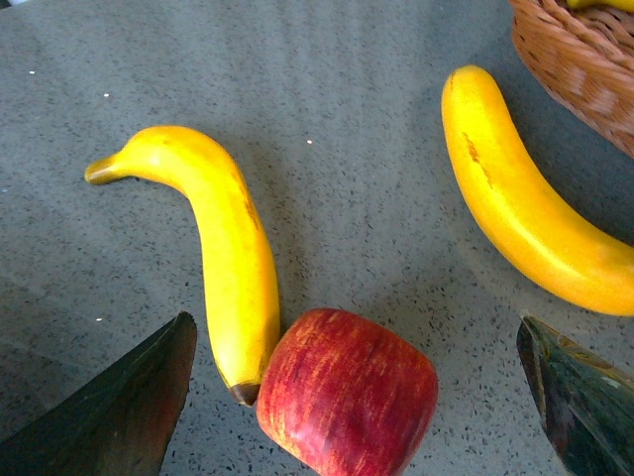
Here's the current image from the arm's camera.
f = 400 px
Along the gripper's pointing direction, how far is the fingertip plane from the wicker basket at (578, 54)? 16.8 cm.
Need the left-right offset of the wicker basket wrt the fingertips. Right by 13.9 cm.
in gripper frame, up/down to the wicker basket? Up by 5.2 cm.
